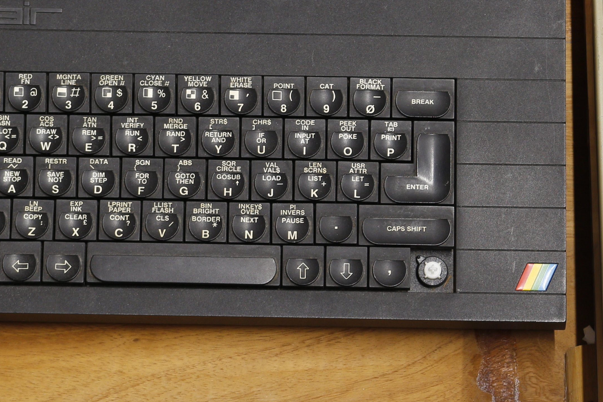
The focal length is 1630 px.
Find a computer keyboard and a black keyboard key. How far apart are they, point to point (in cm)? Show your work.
Computer keyboard: at (203, 152), depth: about 72.7 cm
Black keyboard key: at (184, 270), depth: about 71.6 cm
Offset across the image: about 5.2 cm
Depth offset = 72.7 - 71.6 = 1.1 cm
Straight-line distance = sqrt(offset across the image^2 + depth offset^2) = sqrt(5.2^2 + 1.1^2) = 5.3 cm
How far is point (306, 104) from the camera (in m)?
0.732
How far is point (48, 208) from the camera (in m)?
0.722
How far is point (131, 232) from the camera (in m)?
0.719
